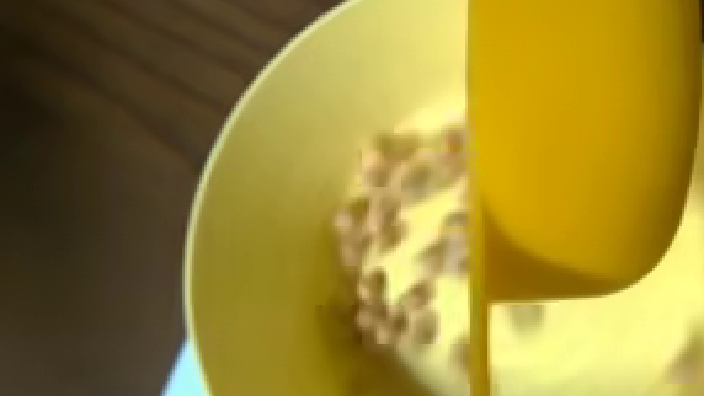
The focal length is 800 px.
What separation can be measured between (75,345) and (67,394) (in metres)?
0.017

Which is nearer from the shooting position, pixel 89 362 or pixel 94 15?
pixel 89 362

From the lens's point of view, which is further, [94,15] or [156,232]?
[94,15]

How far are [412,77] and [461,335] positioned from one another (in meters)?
0.061

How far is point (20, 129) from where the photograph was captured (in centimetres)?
31.1

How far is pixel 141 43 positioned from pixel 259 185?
0.134 m

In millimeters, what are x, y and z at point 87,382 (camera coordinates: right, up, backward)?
(-88, -63, -281)

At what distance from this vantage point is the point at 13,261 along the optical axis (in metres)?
0.302

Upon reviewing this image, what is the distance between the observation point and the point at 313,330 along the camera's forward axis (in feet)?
0.619

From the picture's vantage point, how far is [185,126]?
0.926ft

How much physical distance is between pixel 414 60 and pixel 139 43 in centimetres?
14.8

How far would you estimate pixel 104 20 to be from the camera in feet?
0.999

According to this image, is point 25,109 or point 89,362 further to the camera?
point 25,109

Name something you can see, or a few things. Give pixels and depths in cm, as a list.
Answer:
- bright yellow scoop [584, 79]: 9.8 cm
- pale yellow bowl [247, 254]: 18.2 cm

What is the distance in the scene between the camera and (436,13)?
16.8cm

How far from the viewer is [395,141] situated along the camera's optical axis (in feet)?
0.630

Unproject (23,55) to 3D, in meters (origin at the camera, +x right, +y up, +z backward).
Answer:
(-0.117, 0.051, -0.317)

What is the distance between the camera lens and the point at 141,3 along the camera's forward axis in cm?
29.9
